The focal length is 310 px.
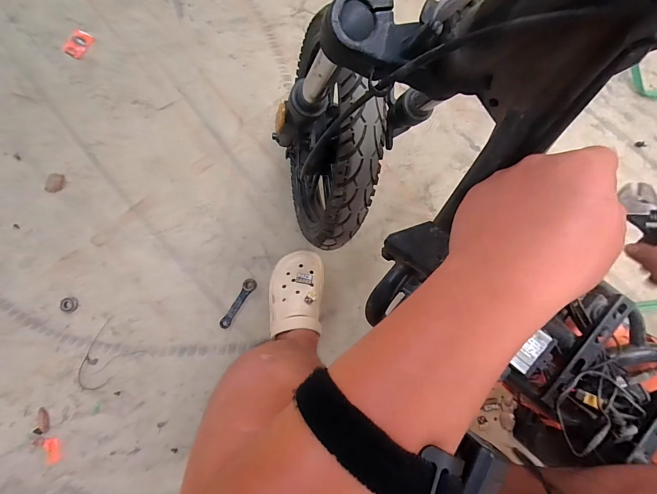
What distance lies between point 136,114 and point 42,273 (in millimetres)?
426

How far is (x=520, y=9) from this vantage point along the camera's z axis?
0.153 metres

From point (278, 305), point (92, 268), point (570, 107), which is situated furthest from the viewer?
point (92, 268)

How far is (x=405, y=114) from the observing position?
40.4cm

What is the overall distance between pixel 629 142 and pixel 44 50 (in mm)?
1460

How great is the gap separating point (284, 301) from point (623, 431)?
1.841 feet

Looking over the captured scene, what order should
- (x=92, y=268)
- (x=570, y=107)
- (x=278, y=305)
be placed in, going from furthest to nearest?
(x=92, y=268), (x=278, y=305), (x=570, y=107)

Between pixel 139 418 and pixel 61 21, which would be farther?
pixel 61 21

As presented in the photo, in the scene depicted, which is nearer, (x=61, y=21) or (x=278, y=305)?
(x=278, y=305)

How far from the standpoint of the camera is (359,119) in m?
0.382

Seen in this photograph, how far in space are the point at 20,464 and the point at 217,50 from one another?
1.013m

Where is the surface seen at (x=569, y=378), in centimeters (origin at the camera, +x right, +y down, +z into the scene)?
(34.1, 18.5, 44.5)

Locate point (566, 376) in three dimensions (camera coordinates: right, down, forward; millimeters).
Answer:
(338, 184, 447)

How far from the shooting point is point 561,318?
0.503 meters

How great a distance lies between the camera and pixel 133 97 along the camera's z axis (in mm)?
780

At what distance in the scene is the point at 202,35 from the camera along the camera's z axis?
78.6 cm

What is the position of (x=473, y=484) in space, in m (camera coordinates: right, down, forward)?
(0.077, 0.125, 0.166)

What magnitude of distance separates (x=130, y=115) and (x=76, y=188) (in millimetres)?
222

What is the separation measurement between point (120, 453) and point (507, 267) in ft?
2.827

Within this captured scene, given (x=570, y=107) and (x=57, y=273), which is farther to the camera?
(x=57, y=273)

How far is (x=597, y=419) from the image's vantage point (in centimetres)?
43.6

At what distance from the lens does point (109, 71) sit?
77.4 centimetres

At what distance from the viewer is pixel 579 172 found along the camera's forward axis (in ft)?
0.563
